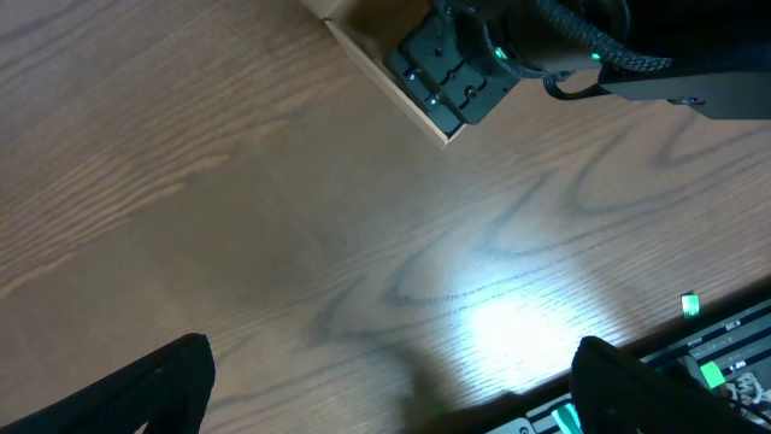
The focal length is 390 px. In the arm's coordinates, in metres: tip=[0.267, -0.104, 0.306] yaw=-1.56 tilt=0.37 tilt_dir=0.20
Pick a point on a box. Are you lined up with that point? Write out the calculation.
Box: pixel (370, 24)
Spot straight below the gripper: (409, 222)
Error right in the picture ≈ -0.042 m
Error up in the picture ≈ 0.199 m
Picture right, in the arm's axes = (cos(yaw), sin(yaw)) = (cos(-1.56), sin(-1.56)) = (0.011, -1.000)
Picture up, in the arm's axes = (-sin(yaw), cos(yaw)) = (1.000, 0.011)
Move = error right × picture right + error up × picture up = -0.042 × (0.011, -1.000) + 0.199 × (1.000, 0.011) = (0.199, 0.044) m
New position = tip + move = (0.267, -0.104) + (0.199, 0.044) = (0.466, -0.060) m
Distance to move = √(0.199² + 0.044²) = 0.204 m
Lined up (within 0.02 m)? 0.204 ≥ 0.02, so no
